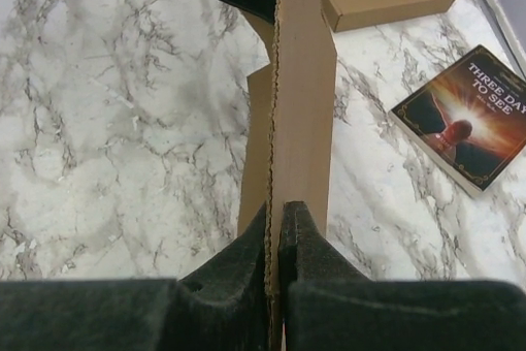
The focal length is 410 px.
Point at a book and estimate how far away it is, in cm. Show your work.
Pixel: (472, 117)
Endpoints: (437, 75), (519, 151)
Apparent size = sqrt((519 - 437)**2 + (151 - 75)**2) = 112 px
True size ~ 14.3 cm
Depth = focal length * true size / apparent size = 410 * 14.3 / 112 = 52.3 cm
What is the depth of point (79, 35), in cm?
48.0
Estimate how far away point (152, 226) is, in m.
0.40
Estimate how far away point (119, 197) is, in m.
0.40
